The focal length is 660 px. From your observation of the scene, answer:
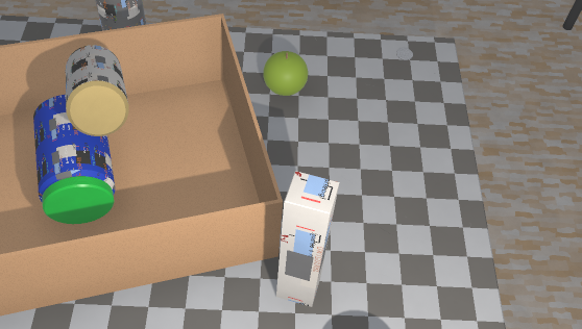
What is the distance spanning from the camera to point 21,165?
840mm

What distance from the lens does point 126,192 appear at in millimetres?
824

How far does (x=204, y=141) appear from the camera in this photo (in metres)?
0.879

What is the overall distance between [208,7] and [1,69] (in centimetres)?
118.5

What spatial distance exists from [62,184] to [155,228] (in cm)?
14.1

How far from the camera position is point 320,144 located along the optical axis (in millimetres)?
890

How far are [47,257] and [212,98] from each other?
356 mm

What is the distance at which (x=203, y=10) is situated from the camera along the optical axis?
1944 mm

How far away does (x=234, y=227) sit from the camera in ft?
2.308

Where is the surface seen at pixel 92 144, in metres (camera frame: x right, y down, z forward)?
(-0.234, -0.024, 0.770)

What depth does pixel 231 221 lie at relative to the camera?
0.692 meters

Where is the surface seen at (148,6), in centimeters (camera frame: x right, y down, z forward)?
(-41.9, -46.5, 194.2)

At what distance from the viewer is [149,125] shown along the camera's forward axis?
2.920 ft

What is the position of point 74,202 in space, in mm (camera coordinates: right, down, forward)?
(-248, 44, 750)

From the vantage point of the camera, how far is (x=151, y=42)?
85.7cm

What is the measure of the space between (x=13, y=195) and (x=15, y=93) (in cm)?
14.3
